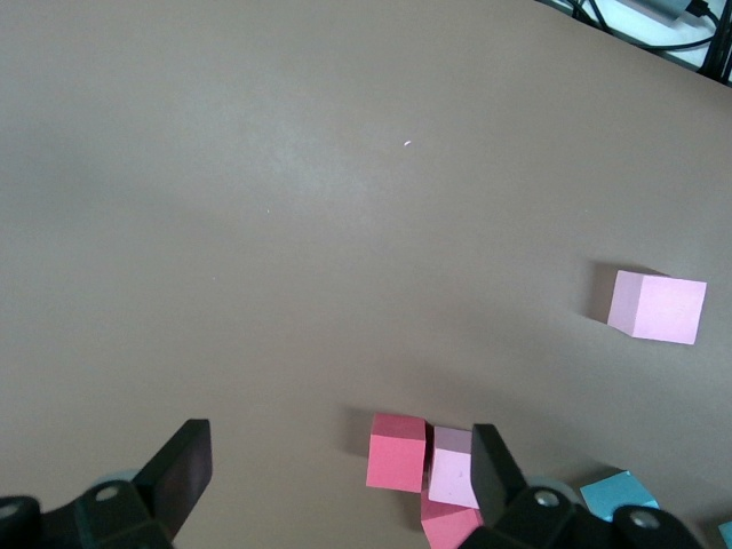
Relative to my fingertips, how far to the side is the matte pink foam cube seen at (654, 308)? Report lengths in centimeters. 29.2 right
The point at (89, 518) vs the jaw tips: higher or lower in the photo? lower
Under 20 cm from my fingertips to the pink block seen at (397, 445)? no
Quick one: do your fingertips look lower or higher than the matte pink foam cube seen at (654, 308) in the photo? lower
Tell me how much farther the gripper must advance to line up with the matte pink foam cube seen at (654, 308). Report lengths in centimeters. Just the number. 27.3
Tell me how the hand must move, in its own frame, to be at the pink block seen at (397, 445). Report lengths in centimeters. 4.0 right; 14.3 down; 30.0 forward
